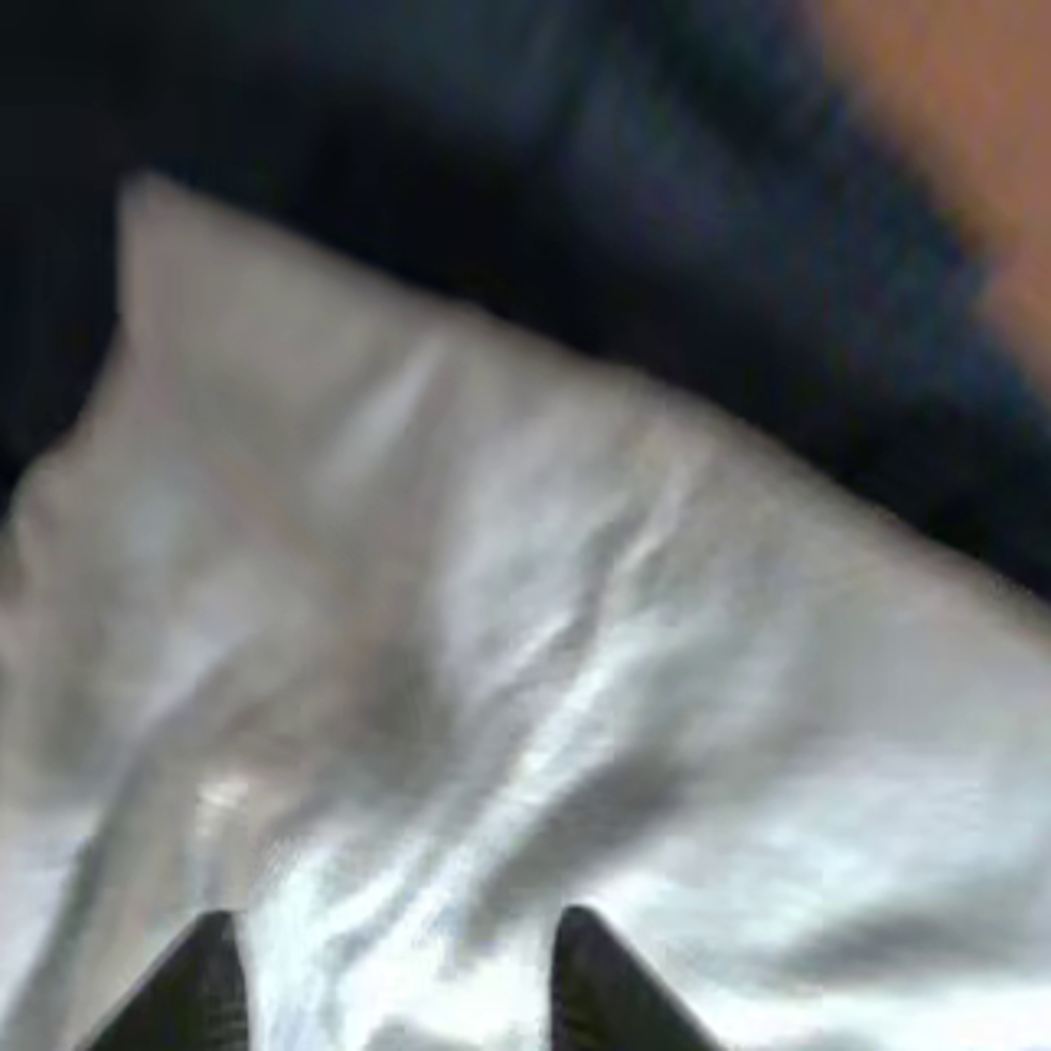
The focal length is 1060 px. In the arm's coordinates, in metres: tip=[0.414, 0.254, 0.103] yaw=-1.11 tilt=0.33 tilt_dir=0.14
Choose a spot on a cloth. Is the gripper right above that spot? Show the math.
Cloth: pixel (422, 651)
Spot straight below the gripper: (345, 697)
Error right in the image: about 0.014 m
Error up in the image: about 0.009 m
Image right, in the arm's axes = (cos(yaw), sin(yaw)) = (cos(-1.11), sin(-1.11)) = (0.445, -0.896)
Image up, in the arm's axes = (-sin(yaw), cos(yaw)) = (0.896, 0.445)
Move = error right * image right + error up * image up = 0.014 * (0.445, -0.896) + 0.009 * (0.896, 0.445) = (0.014, -0.009) m
Goal = tip + move = (0.414, 0.254) + (0.014, -0.009) = (0.428, 0.245) m
Distance to move = sqrt(0.014^2 + (-0.009)^2) = 0.017 m
Lined up (within 0.02 m)? 0.017 < 0.02, so yes
